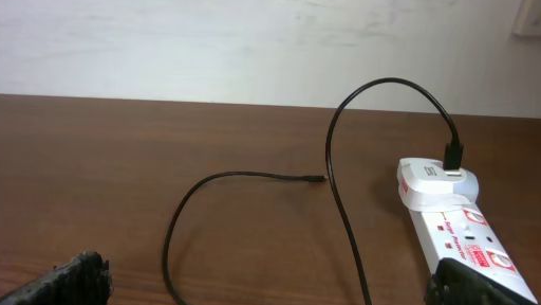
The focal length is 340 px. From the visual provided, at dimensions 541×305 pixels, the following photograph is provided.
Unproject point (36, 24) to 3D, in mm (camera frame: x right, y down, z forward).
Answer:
(-403, -219, 583)

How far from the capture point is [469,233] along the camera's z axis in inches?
12.20

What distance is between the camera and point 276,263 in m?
0.314

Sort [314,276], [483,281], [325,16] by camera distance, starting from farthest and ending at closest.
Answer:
[325,16]
[314,276]
[483,281]

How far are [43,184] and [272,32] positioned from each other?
1.279ft

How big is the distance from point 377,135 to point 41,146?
49.7 centimetres

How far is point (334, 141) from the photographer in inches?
20.14

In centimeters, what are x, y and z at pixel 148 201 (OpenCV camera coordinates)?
(-13.7, 5.5, 38.7)

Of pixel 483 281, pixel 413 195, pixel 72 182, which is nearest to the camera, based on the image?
pixel 483 281

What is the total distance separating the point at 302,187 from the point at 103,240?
0.220m

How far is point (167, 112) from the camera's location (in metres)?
0.591

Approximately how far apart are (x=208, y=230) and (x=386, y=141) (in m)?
0.303

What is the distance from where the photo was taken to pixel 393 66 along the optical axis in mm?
568

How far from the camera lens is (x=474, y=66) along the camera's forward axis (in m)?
0.556

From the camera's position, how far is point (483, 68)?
55.6 centimetres

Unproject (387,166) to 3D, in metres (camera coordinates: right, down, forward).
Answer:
(0.154, 0.019, 0.453)

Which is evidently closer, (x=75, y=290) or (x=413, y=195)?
(x=75, y=290)

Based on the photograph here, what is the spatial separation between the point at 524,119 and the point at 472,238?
40.7cm

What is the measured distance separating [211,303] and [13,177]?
1.053ft

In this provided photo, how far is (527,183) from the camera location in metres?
0.424

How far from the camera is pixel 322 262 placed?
31.6 centimetres

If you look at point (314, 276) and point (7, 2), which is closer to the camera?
point (314, 276)
